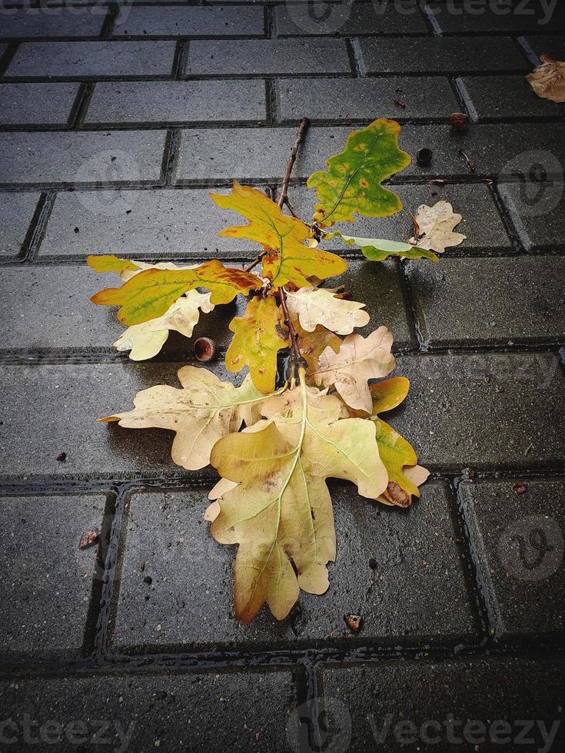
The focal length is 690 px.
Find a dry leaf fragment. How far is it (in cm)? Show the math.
Pixel: (357, 366)
Edges: (325, 386), (391, 333)
Apparent span = √((391 − 325)² + (386 − 333)²) = 85 px
Actual span ≈ 5.2 cm
Depth = focal length × actual span ÷ apparent span = 690 × 5.2 ÷ 85 = 42.2 cm
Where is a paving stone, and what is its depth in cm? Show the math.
Pixel: (363, 530)
Edges: (123, 579), (464, 570)
Apparent span = √((464 − 123)² + (579 − 570)²) = 341 px
Actual span ≈ 19.7 cm
Depth = focal length × actual span ÷ apparent span = 690 × 19.7 ÷ 341 = 39.9 cm
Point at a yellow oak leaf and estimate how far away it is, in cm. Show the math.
Pixel: (289, 496)
Edges: (247, 621), (324, 395)
Apparent span = √((324 − 247)² + (621 − 395)²) = 239 px
Actual span ≈ 13.1 cm
Depth = focal length × actual span ÷ apparent span = 690 × 13.1 ÷ 239 = 37.8 cm
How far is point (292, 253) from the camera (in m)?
0.393
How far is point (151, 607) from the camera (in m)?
0.391
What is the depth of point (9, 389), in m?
0.473
